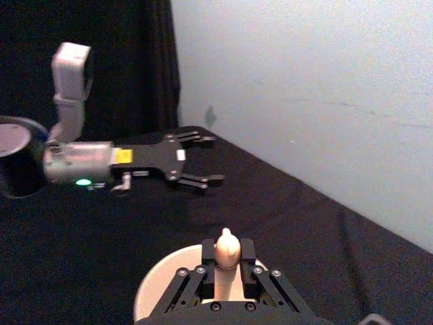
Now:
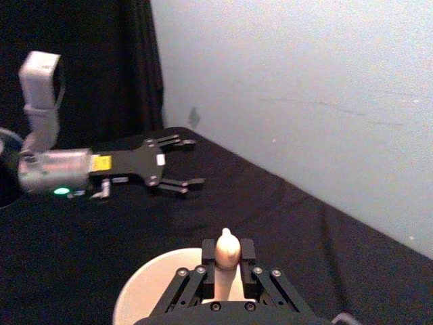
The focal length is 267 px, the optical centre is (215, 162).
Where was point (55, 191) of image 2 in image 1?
[77, 182]
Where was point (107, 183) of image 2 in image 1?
[128, 176]
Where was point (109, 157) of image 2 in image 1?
[130, 150]
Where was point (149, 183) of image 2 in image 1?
[170, 178]
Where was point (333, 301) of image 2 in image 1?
[354, 302]
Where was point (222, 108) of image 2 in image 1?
[239, 108]
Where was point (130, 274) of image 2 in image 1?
[149, 268]
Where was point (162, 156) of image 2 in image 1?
[182, 151]
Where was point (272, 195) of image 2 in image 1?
[289, 195]
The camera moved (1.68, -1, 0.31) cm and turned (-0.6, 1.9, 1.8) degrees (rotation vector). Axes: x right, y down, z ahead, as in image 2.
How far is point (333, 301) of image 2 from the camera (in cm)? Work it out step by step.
In image 1: (354, 302)
Lens distortion: small
With the camera's turn undone = (354, 302) rotated by (0.6, -1.9, -1.8) degrees = (346, 292)
Shift in x = 346 - 333 = 13 px
Pixels from centre = 346 - 215 = 131 px
Depth = (focal length · move right - pixels from centre · move ahead) / shift = (267 · 1.68 - 131 · 0.31) / 13 = (448.56 - 40.61) / 13 = 407.95 / 13 = 31.4 cm
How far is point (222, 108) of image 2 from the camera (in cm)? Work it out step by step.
In image 1: (239, 108)
Lens distortion: small
With the camera's turn undone = (239, 108) rotated by (0.6, -1.9, -1.8) degrees = (228, 105)
Shift in x = 228 - 222 = 6 px, too small to triangulate
Estimated depth ≈ 69.4 cm
